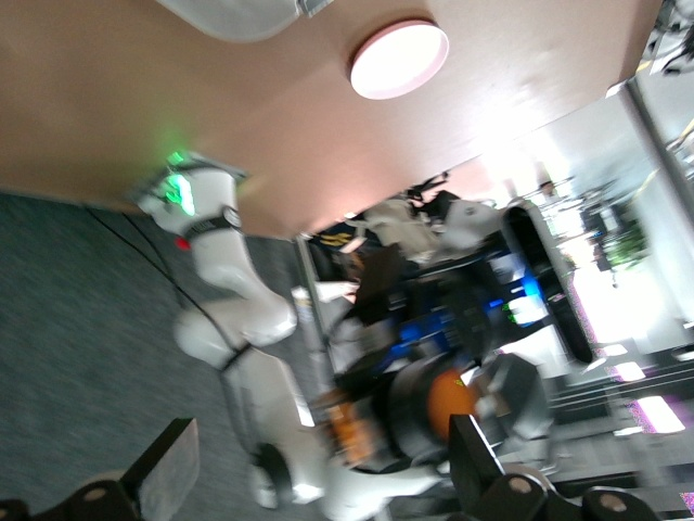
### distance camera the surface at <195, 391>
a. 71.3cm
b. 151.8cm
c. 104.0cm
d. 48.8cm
c

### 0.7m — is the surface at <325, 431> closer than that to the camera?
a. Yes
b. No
a

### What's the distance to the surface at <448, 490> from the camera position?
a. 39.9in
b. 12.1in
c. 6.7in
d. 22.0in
b

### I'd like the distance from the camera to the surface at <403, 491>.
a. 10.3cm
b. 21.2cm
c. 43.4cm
c

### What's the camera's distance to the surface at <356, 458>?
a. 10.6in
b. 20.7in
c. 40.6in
a

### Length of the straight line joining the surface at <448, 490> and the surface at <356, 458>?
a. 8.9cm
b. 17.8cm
a

